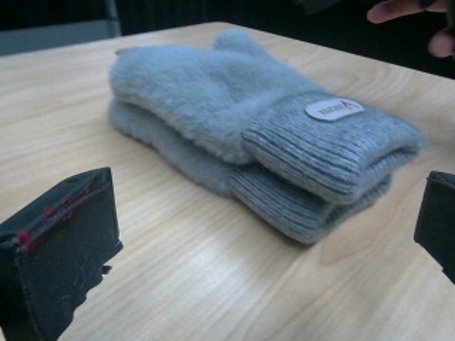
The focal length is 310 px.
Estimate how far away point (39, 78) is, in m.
0.347
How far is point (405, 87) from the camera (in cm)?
36.8
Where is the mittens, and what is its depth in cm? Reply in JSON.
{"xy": [221, 107], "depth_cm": 17.8}
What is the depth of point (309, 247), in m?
0.164
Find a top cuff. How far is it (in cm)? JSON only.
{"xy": [333, 108], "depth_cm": 15.5}
